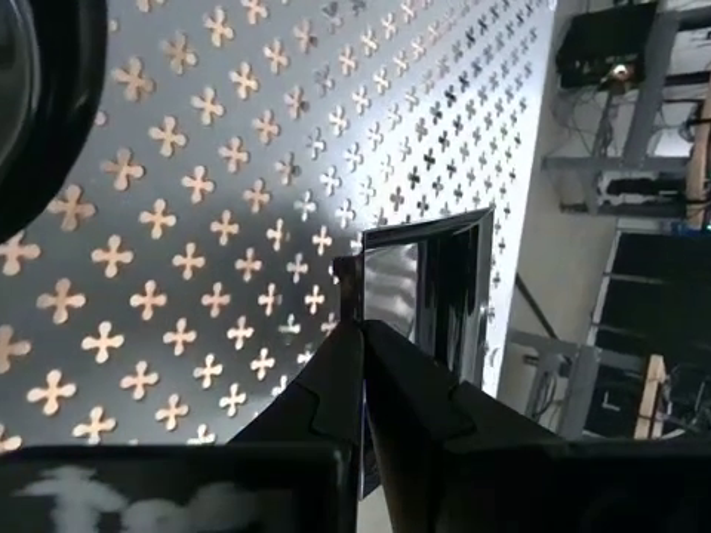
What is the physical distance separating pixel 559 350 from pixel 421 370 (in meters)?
2.923

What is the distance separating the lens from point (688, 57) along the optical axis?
2.909 metres

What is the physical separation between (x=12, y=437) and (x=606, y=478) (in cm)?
8.7

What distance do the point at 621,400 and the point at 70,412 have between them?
107.14 inches

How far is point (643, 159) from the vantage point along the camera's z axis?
9.166 ft

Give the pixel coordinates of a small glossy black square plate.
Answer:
(431, 302)

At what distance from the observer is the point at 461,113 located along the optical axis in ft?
0.594

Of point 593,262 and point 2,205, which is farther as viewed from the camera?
point 593,262

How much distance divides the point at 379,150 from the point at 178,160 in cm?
6.8

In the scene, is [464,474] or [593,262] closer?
[464,474]

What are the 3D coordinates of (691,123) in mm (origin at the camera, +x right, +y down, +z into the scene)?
(1890, -808, 2810)

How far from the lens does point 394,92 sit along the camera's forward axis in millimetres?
147

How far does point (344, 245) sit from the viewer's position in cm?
13.8

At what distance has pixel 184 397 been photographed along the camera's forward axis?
102 mm

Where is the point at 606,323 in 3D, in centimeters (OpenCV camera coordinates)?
(198.2, 45.2, 391.5)

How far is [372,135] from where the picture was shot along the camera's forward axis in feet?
0.464

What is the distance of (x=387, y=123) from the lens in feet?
0.479

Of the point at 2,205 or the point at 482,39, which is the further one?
the point at 482,39
